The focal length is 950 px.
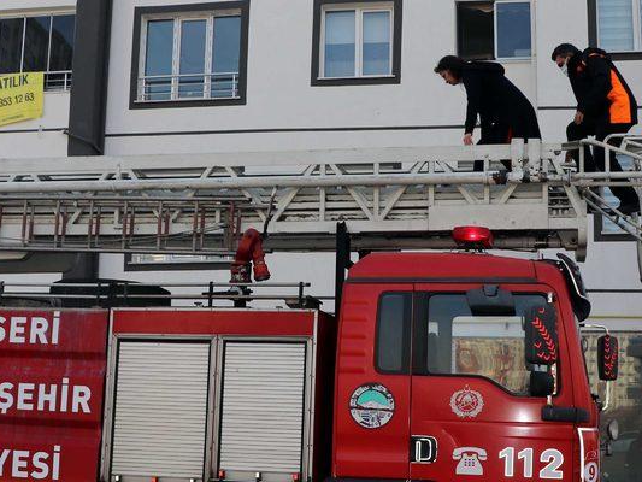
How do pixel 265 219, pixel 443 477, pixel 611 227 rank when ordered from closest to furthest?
pixel 443 477 → pixel 265 219 → pixel 611 227

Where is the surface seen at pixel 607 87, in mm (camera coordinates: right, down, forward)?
(2454, -1315, 8177)

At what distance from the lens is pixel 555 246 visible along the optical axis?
7754 mm

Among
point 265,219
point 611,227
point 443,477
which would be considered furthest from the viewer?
point 611,227

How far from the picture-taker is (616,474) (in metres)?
14.5

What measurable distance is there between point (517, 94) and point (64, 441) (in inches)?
192

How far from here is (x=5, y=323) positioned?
7468 mm

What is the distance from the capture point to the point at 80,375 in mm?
7294

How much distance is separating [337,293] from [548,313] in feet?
5.68

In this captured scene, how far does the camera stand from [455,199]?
757cm

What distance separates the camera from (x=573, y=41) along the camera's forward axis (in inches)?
600

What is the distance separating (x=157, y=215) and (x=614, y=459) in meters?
9.41

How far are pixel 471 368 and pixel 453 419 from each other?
1.22 ft

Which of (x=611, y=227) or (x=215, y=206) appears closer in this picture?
(x=215, y=206)

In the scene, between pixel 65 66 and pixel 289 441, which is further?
pixel 65 66

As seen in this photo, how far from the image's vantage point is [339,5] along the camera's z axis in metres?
16.4

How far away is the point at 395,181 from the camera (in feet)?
24.4

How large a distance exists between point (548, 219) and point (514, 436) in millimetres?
1827

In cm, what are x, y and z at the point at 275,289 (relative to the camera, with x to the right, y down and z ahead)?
(-75, 80, 1553)

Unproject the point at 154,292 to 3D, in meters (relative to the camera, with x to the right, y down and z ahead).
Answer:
(-1.38, 0.43, 7.91)

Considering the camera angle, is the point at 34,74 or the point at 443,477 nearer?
the point at 443,477

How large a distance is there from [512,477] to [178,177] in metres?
3.76

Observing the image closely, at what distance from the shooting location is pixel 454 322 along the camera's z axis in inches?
263
